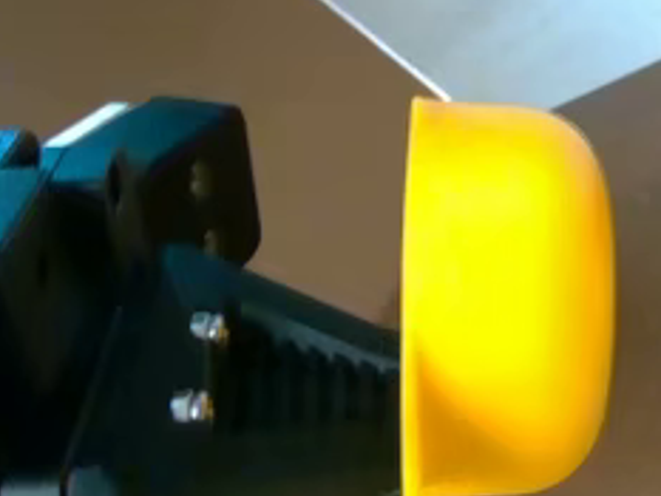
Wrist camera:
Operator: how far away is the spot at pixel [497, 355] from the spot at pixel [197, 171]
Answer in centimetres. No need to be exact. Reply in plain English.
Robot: My estimate is 10 cm.
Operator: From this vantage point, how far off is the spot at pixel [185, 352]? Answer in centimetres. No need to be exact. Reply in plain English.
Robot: Its depth is about 16 cm.
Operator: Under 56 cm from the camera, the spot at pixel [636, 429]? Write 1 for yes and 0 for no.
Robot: 1
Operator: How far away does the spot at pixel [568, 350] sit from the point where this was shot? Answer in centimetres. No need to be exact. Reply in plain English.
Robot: It's 12 cm away.
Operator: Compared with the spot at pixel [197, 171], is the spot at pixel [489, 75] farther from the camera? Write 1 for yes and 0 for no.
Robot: 1
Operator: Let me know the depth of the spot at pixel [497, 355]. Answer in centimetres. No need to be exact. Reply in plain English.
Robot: Somewhere near 12 cm.
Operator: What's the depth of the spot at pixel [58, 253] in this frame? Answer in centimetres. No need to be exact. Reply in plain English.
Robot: Maybe 15 cm.
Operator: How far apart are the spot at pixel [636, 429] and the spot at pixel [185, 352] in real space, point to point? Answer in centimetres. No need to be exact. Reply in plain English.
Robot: Just about 35 cm.
